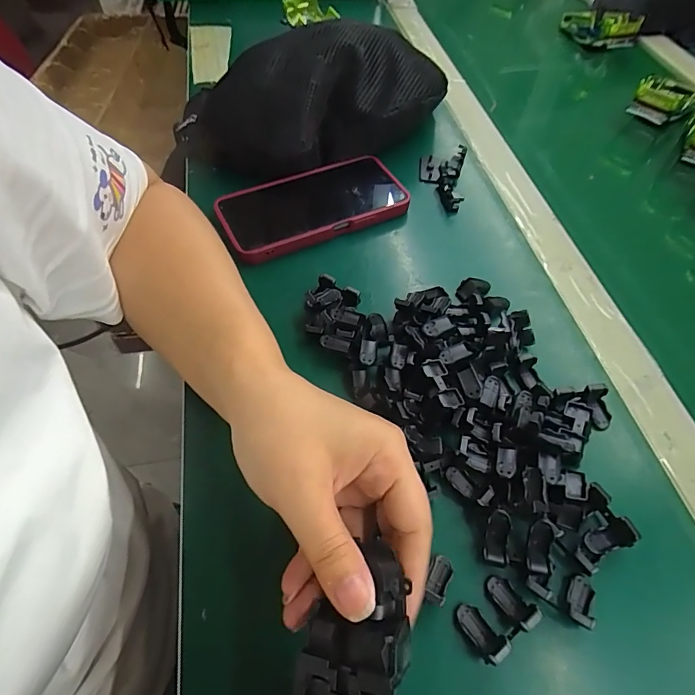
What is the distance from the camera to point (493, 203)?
0.417 m

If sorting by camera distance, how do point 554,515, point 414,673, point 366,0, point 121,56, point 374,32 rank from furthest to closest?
point 121,56
point 366,0
point 374,32
point 554,515
point 414,673

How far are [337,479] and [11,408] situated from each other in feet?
0.496

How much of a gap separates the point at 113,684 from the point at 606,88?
85.6cm

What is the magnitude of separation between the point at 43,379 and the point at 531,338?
0.308 metres

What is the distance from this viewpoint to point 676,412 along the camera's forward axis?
0.990 feet

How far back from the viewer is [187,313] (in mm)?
256

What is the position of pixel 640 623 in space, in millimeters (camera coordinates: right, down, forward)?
(157, 149, 235)

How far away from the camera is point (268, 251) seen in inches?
14.32

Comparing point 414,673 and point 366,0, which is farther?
point 366,0

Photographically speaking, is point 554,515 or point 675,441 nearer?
point 554,515

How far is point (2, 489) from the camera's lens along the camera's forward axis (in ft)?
0.599

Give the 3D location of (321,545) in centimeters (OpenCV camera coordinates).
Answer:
(-1.0, 7.9, 17.5)

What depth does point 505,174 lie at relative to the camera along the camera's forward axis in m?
0.444

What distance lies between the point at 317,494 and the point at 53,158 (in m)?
0.206

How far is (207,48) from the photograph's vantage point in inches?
23.38

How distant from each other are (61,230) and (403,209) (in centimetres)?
27.8

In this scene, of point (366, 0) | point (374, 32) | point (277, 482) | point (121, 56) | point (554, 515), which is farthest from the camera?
point (121, 56)

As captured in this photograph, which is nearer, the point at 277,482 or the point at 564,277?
the point at 277,482

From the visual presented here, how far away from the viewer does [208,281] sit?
0.857ft

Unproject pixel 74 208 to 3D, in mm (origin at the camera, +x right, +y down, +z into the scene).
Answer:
(-141, -72, 226)

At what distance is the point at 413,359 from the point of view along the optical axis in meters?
0.297

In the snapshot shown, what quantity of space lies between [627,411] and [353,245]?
0.809 feet
